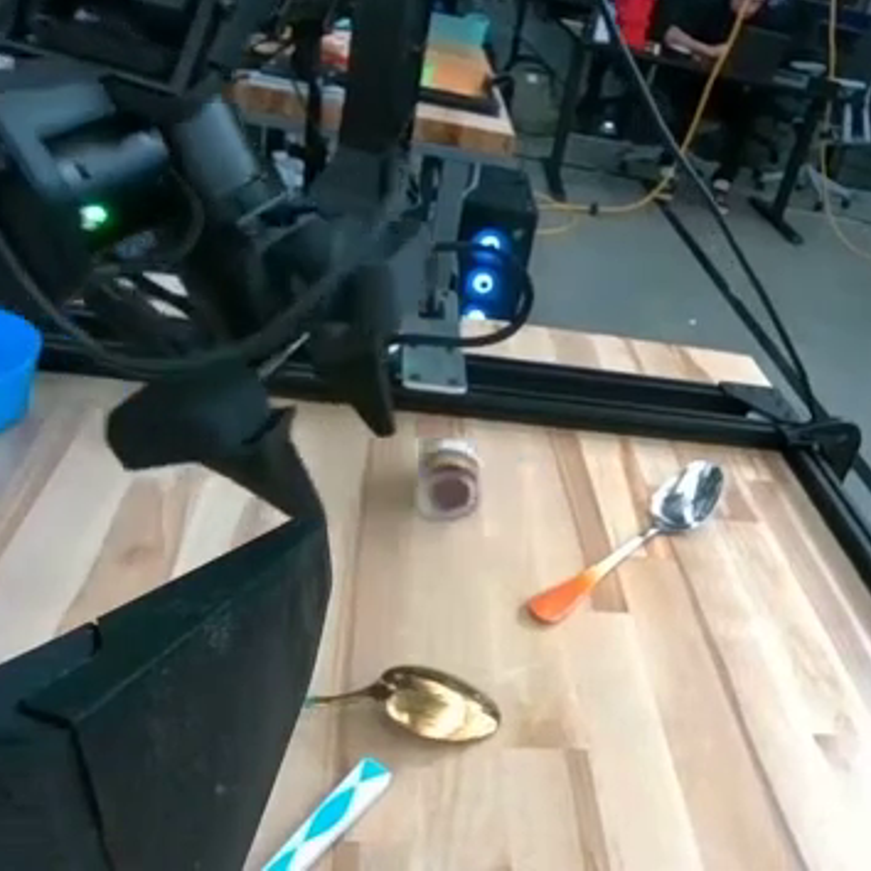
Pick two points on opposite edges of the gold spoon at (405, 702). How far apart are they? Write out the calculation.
True size ~ 3.1 cm
Edge pixels: (399, 726), (415, 667)
Apparent size = sqrt((415 - 399)**2 + (726 - 667)**2) = 61 px
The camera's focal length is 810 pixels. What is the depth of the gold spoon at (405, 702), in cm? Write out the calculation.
Distance = focal length * true size / apparent size = 810 * 3.1 / 61 = 41.2 cm
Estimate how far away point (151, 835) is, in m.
0.068
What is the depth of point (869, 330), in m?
3.665
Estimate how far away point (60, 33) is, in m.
0.285
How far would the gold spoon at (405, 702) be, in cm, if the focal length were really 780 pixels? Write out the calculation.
Distance = focal length * true size / apparent size = 780 * 3.1 / 61 = 39.6 cm
